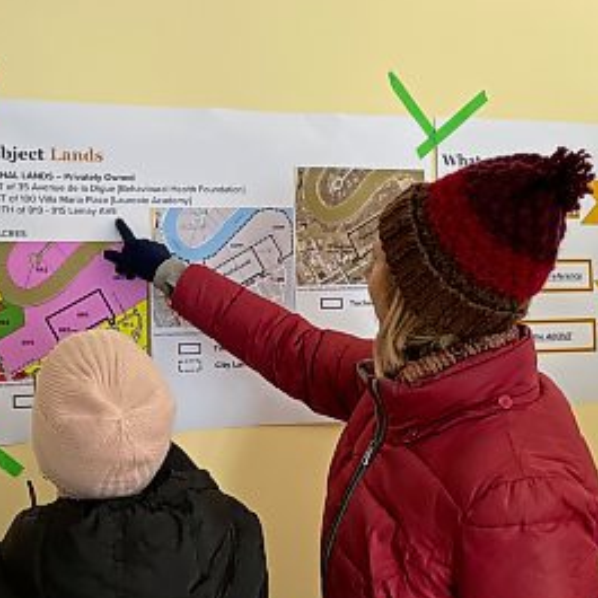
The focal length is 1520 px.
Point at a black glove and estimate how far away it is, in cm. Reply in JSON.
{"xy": [136, 256], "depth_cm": 254.2}
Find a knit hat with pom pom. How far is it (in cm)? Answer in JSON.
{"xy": [481, 240], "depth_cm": 201.9}
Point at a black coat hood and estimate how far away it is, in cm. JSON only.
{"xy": [143, 567], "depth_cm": 191.9}
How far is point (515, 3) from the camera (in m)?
2.830
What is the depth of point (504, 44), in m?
2.822
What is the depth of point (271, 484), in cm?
267.0
